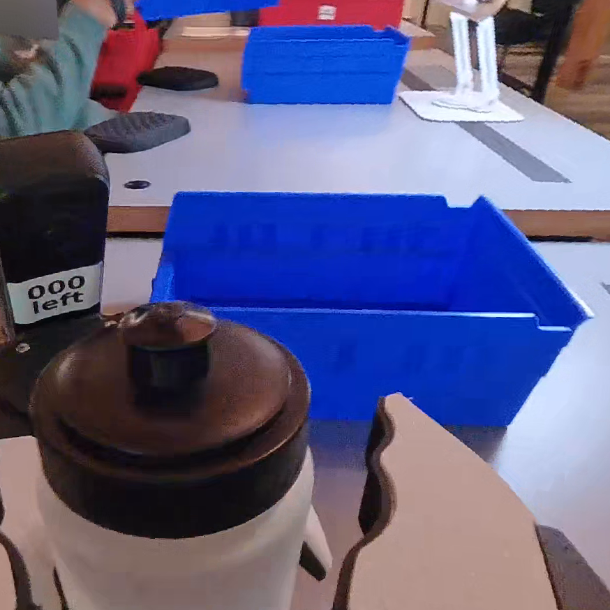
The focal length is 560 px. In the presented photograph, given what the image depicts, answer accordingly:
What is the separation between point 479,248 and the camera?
56.3 cm

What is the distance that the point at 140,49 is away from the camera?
4.699 ft

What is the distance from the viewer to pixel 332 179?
0.82 m

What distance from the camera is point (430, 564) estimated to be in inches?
3.15

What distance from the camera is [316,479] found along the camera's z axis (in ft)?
1.25

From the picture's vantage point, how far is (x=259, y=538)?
115 millimetres

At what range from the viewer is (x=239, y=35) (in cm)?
173.8
